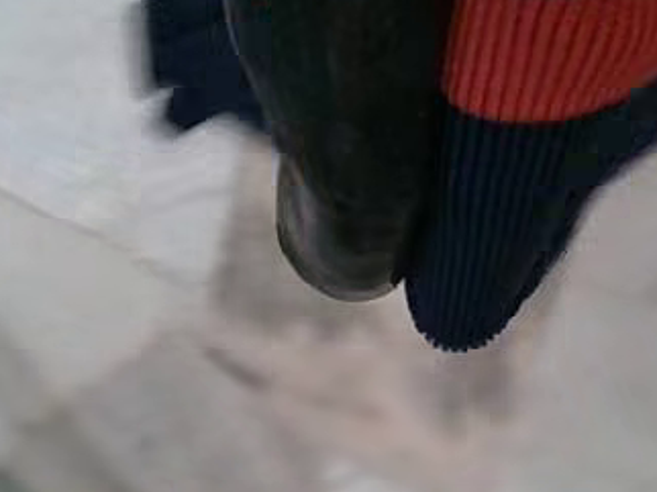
Is point (313, 246) or point (139, 423) the nearer one? Point (313, 246).
how far is it point (384, 158) to point (64, 7)
[centimetres] About 67.3 cm.
Which one is more in the foreground, point (394, 148) or point (64, 7)? Point (394, 148).
Tell me how far into the scene point (564, 409) sits, measured from the camera. [centimetres] About 78.0 cm.
Range to point (384, 158) (centimetres)? About 6.3 cm.
Find the real distance, not the image one, between point (394, 148) and point (251, 435). [centimetres] About 76.6 cm.
please estimate depth for point (251, 435)
[centimetres] About 80.0 cm.
